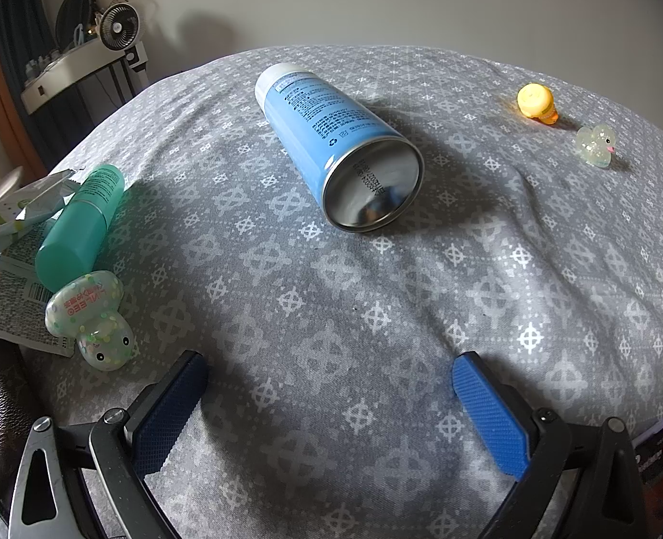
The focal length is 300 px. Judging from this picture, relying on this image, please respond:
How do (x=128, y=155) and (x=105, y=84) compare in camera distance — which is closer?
(x=128, y=155)

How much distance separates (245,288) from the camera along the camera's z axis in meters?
0.12

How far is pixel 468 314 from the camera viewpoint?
11.1cm

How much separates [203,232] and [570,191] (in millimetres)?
253

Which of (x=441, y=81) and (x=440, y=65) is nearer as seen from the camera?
(x=441, y=81)

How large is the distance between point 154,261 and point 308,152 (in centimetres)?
9.9

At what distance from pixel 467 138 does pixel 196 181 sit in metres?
0.20

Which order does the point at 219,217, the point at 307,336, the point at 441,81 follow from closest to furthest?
the point at 307,336, the point at 219,217, the point at 441,81

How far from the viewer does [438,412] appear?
89mm

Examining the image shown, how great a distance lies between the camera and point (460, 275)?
123 millimetres

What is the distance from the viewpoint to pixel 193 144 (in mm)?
212

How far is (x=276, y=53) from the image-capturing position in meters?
0.37

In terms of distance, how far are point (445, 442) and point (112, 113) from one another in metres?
1.67

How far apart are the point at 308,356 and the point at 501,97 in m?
0.34

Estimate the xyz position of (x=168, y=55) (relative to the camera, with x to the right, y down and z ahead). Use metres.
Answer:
(-0.667, -0.884, 0.842)

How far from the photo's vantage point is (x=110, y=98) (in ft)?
3.11

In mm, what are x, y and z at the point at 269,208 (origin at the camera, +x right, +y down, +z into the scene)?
(-33, -33, 154)

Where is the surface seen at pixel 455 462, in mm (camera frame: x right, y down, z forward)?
(42, 64, 77)

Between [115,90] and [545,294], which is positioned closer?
[545,294]

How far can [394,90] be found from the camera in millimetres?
249

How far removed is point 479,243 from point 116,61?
52.84 inches

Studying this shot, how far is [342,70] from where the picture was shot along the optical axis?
29.8cm

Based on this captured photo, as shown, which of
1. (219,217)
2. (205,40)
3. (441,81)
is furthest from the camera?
(205,40)
